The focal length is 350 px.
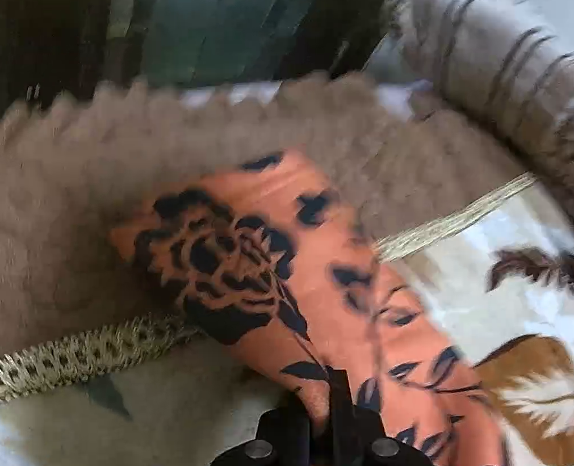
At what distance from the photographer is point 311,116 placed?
237mm

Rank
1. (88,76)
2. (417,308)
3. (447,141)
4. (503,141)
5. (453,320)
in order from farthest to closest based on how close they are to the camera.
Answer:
(88,76)
(503,141)
(447,141)
(453,320)
(417,308)

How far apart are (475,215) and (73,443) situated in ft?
0.998

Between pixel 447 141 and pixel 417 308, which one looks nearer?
pixel 417 308

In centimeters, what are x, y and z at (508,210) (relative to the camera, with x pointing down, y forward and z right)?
(-3.0, 29.3, 21.5)

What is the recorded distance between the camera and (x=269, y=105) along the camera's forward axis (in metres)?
0.229

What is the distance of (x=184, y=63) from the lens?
55.3 centimetres

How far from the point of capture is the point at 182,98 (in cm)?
19.8

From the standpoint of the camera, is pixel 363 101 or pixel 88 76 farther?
pixel 88 76

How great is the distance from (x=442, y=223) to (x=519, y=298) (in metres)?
0.098

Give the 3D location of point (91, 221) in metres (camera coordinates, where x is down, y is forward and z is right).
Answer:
(-0.008, 0.133, -0.084)

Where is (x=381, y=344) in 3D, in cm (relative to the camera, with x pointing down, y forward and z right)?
(5.2, 15.3, 4.4)

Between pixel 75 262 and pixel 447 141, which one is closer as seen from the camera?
pixel 75 262

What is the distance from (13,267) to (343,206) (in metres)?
0.164

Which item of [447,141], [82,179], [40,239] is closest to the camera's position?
[40,239]

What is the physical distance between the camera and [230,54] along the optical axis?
0.593 meters

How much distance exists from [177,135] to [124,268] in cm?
8.4

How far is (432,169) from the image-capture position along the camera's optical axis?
0.858 feet

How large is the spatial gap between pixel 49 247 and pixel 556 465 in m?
0.350

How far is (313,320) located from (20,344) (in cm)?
12.0

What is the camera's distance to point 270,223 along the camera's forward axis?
159 mm

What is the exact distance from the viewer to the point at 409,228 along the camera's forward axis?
22.3 cm

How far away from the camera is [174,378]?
11.6cm
